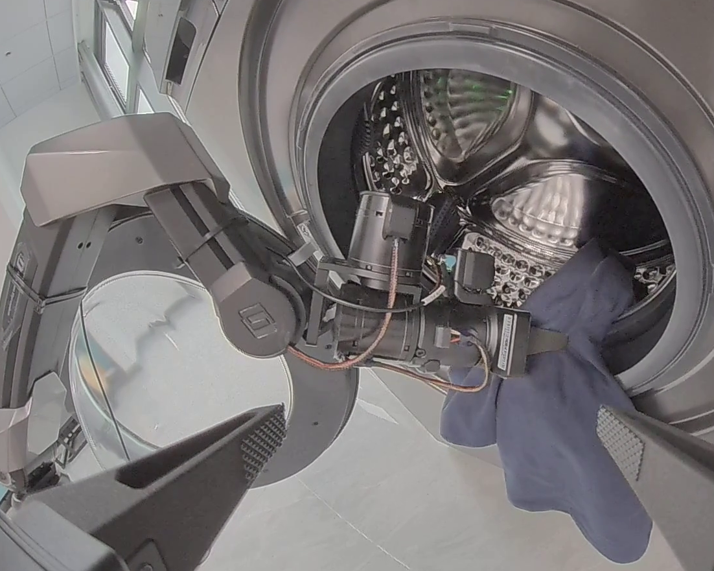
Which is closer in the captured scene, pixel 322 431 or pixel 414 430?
pixel 322 431

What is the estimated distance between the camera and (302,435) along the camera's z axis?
0.464 meters

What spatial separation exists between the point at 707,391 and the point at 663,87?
204mm

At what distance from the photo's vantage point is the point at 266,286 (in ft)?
0.664

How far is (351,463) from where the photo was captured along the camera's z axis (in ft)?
2.514

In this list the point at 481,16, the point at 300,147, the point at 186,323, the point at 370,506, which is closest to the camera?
the point at 481,16

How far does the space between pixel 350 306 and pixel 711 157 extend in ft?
0.662

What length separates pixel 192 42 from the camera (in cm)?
25.3

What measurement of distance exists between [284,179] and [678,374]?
1.203 ft

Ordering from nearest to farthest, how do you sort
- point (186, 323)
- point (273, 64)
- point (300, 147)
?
point (273, 64)
point (300, 147)
point (186, 323)

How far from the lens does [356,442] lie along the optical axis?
812 mm

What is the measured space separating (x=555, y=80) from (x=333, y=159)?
19.9 centimetres

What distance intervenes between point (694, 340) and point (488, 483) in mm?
517

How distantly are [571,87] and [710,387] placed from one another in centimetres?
21.6

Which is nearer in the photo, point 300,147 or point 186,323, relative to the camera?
point 300,147

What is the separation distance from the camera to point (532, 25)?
0.098 m

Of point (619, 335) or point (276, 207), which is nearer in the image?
point (619, 335)

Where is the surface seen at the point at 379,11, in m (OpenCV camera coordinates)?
(0.005, -0.138, 0.138)

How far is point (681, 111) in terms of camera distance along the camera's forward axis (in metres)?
0.079

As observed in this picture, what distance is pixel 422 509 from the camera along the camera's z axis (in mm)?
572

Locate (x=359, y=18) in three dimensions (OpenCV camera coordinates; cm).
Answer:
(-0.5, -14.2, 14.8)

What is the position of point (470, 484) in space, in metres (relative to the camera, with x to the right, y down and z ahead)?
(0.189, 0.372, 0.554)

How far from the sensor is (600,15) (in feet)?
0.252
